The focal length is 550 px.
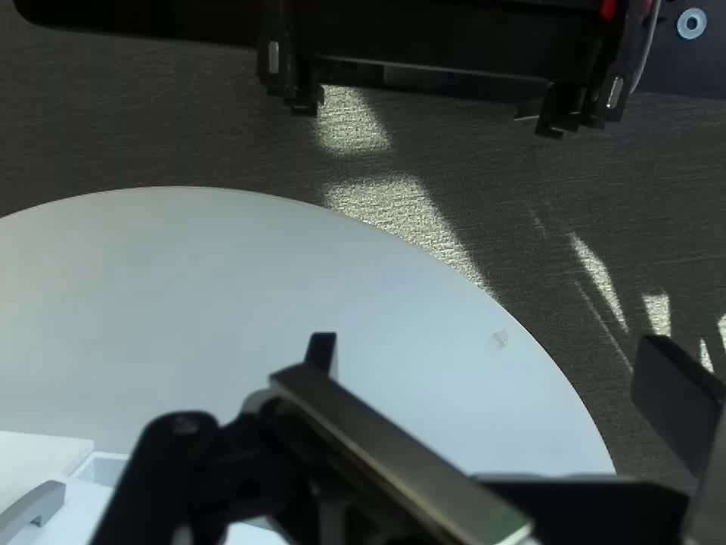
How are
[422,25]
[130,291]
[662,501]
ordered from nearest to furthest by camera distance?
[662,501], [422,25], [130,291]

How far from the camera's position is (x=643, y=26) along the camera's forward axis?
34.3 centimetres

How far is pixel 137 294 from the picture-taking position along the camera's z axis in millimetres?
585

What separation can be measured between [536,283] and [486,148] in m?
0.35

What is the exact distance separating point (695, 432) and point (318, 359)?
94mm

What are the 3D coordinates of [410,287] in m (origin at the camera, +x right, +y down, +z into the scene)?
(0.049, 0.015, 0.577)

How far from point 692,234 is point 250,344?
1165 mm

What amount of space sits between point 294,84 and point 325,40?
45 millimetres

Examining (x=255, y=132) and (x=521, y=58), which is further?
(x=255, y=132)

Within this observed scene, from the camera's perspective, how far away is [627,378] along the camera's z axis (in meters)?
1.39

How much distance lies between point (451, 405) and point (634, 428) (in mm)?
1069

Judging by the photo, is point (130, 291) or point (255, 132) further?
point (255, 132)

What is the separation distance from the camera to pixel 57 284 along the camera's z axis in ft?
1.93

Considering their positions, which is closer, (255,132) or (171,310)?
(171,310)

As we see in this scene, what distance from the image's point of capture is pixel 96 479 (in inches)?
20.92

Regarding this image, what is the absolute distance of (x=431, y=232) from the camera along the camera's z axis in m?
1.33

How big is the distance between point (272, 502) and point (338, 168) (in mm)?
1231

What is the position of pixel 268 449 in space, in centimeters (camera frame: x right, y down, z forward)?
(-1.8, 3.4, 10.9)

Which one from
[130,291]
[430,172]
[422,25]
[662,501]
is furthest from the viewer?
[430,172]

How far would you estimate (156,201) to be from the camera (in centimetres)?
57.2

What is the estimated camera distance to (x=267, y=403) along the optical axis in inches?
4.46

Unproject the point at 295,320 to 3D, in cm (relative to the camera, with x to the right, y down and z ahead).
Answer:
(-7.0, 5.0, 58.3)

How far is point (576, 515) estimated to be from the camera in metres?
0.08
